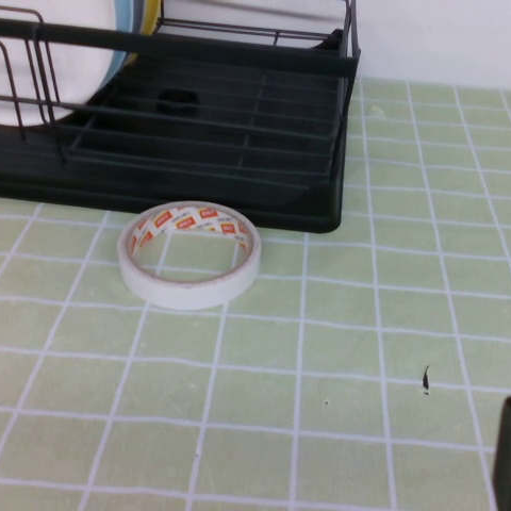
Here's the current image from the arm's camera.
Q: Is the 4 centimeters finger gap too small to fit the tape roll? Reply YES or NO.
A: YES
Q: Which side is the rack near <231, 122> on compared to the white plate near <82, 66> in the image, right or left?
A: right
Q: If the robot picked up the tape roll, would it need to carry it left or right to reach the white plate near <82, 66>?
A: left
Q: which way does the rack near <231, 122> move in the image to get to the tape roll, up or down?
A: down
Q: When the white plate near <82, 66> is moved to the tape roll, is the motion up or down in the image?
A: down
